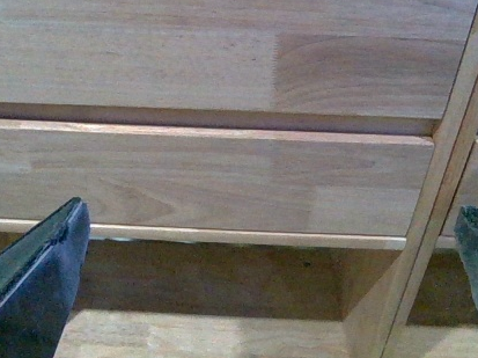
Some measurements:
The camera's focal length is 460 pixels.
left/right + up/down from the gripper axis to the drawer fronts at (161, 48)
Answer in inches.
2.7 in to the left, 3.1 in down.
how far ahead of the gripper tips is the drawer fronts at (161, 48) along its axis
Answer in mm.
311 mm.
